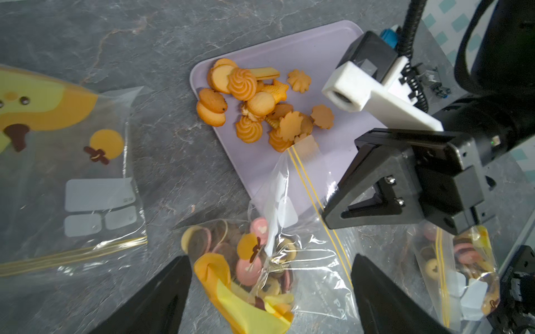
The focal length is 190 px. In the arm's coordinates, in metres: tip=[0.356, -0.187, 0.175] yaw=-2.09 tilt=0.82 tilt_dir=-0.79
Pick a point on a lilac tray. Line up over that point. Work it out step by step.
Lilac tray: pixel (311, 50)
Spot straight below the gripper: (239, 246)
Gap right in the image: about 0.126 m
Gap up in the image: about 0.325 m
Image right, in the arm's axes = (cos(yaw), sin(yaw)) = (cos(-2.09), sin(-2.09)) = (-0.496, -0.868)
Image up, in the arm's axes = (-sin(yaw), cos(yaw)) = (0.868, -0.496)
Move = gap right * image right + gap up * image up = 0.126 * (-0.496, -0.868) + 0.325 * (0.868, -0.496) = (0.220, -0.271) m
New position = tip + move = (0.356, -0.187) + (0.220, -0.271) = (0.576, -0.458) m
Distance to move = sqrt(0.220^2 + (-0.271)^2) = 0.349 m
Lined up before the move (within 0.02 m)? 0.349 >= 0.02, so no
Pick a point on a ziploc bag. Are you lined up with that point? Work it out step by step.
Ziploc bag: pixel (73, 219)
Spot straight below the gripper: (239, 246)
Gap right in the image: about -0.157 m
Gap up in the image: about 0.024 m
Image right, in the arm's axes = (cos(yaw), sin(yaw)) = (cos(-2.09), sin(-2.09)) = (-0.496, -0.868)
Image up, in the arm's axes = (-sin(yaw), cos(yaw)) = (0.868, -0.496)
Move = gap right * image right + gap up * image up = -0.157 * (-0.496, -0.868) + 0.024 * (0.868, -0.496) = (0.099, 0.124) m
New position = tip + move = (0.356, -0.187) + (0.099, 0.124) = (0.455, -0.063) m
Distance to move = sqrt(0.099^2 + 0.124^2) = 0.159 m
Lined up (within 0.02 m)? 0.159 >= 0.02, so no
